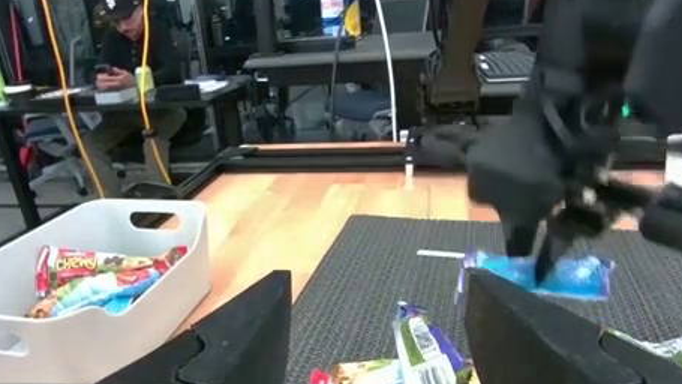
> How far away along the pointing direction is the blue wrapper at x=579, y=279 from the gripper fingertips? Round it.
The blue wrapper at x=579, y=279: 20 cm.
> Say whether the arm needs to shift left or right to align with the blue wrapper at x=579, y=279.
I'm going with right.
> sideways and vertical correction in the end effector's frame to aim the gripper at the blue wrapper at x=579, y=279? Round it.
You'd move 16 cm right and 10 cm down.
